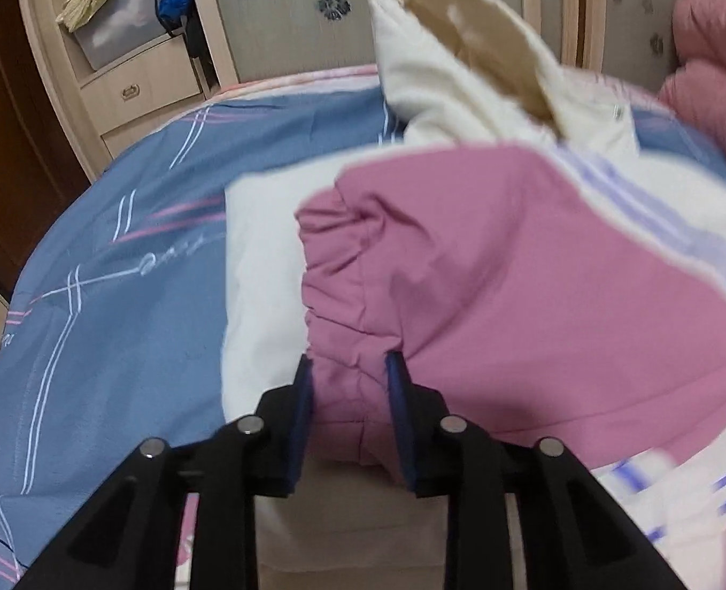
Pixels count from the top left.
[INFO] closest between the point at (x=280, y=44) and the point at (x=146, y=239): the point at (x=146, y=239)
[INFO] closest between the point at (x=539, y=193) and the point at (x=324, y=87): the point at (x=539, y=193)
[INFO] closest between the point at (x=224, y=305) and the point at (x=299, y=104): the point at (x=224, y=305)
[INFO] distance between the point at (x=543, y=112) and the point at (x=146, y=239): 15.6 inches
